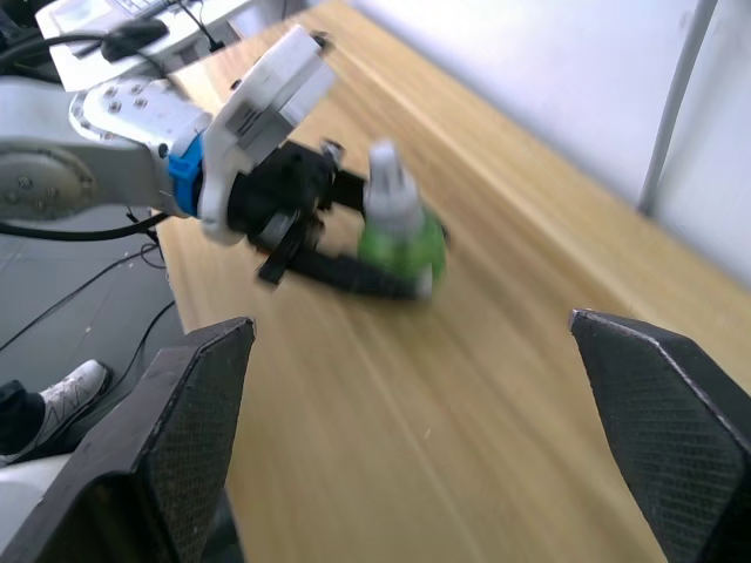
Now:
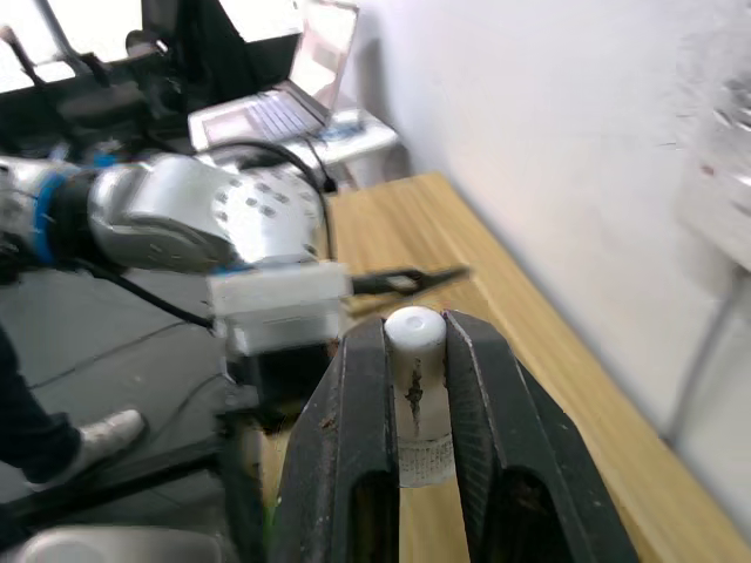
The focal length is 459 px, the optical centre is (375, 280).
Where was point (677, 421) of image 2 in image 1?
[654, 184]
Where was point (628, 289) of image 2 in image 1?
[576, 38]
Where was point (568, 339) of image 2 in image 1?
[515, 133]
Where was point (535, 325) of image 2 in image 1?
[475, 127]
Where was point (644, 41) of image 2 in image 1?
out of view
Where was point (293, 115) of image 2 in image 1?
out of view
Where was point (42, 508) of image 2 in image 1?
hidden
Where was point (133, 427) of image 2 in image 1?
[94, 376]
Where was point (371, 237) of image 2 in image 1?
hidden
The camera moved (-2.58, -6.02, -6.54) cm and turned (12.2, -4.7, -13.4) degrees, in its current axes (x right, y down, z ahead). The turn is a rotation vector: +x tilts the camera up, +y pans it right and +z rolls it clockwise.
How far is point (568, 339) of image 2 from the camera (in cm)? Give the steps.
Match in image 1: (515, 133)
Lens distortion: small
Without the rotation = (515, 133) rotated by (-12.2, 4.7, 13.4) degrees = (570, 272)
Disparity in y = 272 - 339 = -67 px
Pixels from centre = 272 - 280 = -8 px
Depth = (focal length * move down - pixels from centre * move ahead) / disparity = (459 * (-6.02) - (-8) * (-6.54)) / (-67) = (-2763.18 - 52.32) / (-67) = -2815.5 / (-67) = 42.0 cm
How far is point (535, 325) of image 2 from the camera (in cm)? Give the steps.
Match in image 1: (475, 127)
Lens distortion: small
Without the rotation = (475, 127) rotated by (-12.2, 4.7, 13.4) degrees = (531, 257)
Disparity in y = 257 - 325 = -68 px
Pixels from centre = 257 - 280 = -23 px
Depth = (focal length * move down - pixels from centre * move ahead) / disparity = (459 * (-6.02) - (-23) * (-6.54)) / (-68) = (-2763.18 - 150.42) / (-68) = -2913.6 / (-68) = 42.8 cm
